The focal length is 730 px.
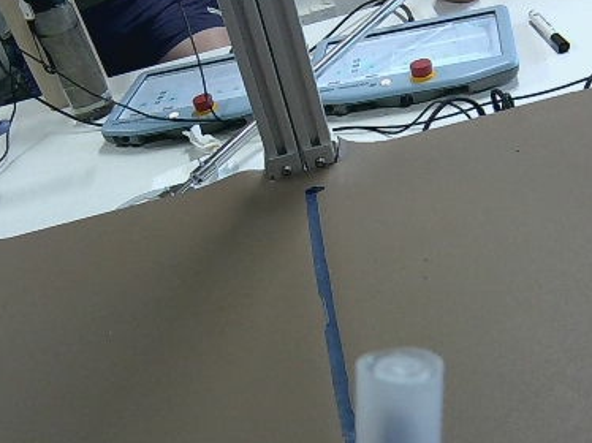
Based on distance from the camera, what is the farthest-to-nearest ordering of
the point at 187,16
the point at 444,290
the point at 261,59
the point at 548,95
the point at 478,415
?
the point at 187,16, the point at 548,95, the point at 261,59, the point at 444,290, the point at 478,415

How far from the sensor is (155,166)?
101.5cm

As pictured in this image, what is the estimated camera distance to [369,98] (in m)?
0.977

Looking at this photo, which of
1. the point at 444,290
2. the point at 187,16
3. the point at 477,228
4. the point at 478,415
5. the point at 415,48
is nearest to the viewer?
the point at 478,415

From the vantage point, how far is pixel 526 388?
0.423 meters

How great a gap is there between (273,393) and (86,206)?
578mm

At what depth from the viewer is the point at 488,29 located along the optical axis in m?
1.041

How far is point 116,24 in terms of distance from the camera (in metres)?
1.451

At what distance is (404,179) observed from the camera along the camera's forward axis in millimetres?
640

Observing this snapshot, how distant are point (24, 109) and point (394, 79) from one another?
27.76 inches

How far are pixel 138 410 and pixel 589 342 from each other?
29.5 centimetres

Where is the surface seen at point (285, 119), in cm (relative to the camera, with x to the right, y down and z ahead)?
(-0.9, -9.1, 65.3)

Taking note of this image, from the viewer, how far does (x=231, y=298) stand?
566 mm

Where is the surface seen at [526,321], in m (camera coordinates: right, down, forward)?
(0.149, 0.065, 0.465)

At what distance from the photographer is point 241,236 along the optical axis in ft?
2.076

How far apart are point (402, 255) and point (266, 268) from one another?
4.34 inches

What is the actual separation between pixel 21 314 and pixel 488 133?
17.27 inches

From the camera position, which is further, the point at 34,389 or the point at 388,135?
the point at 388,135

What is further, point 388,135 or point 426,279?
point 388,135

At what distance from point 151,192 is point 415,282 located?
20.08 inches

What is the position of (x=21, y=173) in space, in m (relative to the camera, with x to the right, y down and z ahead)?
(-0.407, -0.072, 1.110)

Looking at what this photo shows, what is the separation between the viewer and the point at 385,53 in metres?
1.067

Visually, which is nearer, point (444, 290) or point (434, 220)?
point (444, 290)
